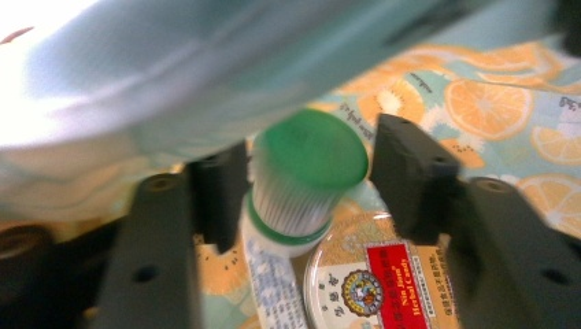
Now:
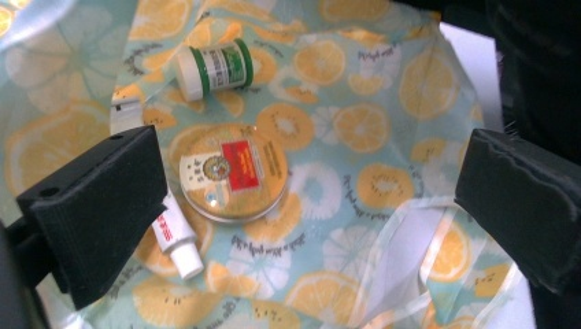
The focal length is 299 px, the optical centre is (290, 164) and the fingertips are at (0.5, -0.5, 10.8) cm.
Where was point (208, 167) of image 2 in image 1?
[350, 291]
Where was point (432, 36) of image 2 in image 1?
out of view
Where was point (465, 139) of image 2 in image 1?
out of view
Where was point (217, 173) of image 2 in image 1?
[363, 302]
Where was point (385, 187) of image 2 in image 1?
out of view
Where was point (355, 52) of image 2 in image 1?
[555, 97]
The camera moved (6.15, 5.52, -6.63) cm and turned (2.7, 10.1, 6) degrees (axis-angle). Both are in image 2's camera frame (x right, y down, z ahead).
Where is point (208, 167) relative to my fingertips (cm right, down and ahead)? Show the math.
Same point in image 1: (350, 291)
Lens distortion: small
With the camera's turn undone = (350, 291) rotated by (-2.7, -10.1, -6) degrees = (311, 300)
Disparity in y = 300 - 167 = 133 px
Pixels from centre = 300 - 164 = 136 px
Depth = (focal length * move down - pixels from centre * move ahead) / disparity = (299 * 5.52 - 136 * (-6.63)) / 133 = (1650.48 - (-901.68)) / 133 = 2552.16 / 133 = 19.2 cm
Right of the camera = (x - centre x) * depth / focal length = (208 - 290) * 19.2 / 299 = -5.3 cm
Down from the camera = (y - centre y) * depth / focal length = (167 - 164) * 19.2 / 299 = 0.2 cm
Offset = (right, down, depth) - fingertips = (-5.3, 0.2, 19.2) - (0.5, -0.5, 10.8) = (-5.8, 0.7, 8.4) cm
Is that point where the fingertips would close? no
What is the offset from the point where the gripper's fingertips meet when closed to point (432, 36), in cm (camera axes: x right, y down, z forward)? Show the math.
Same point in image 1: out of view, so can't triangulate
Depth by eye: about 22.0 cm
Right of the camera: about 10.6 cm
Down from the camera: about -9.6 cm
Offset = (right, down, depth) - fingertips = (10.6, -9.6, 22.0) - (0.5, -0.5, 10.8) = (10.1, -9.1, 11.2) cm
Is that point where the fingertips would close? no
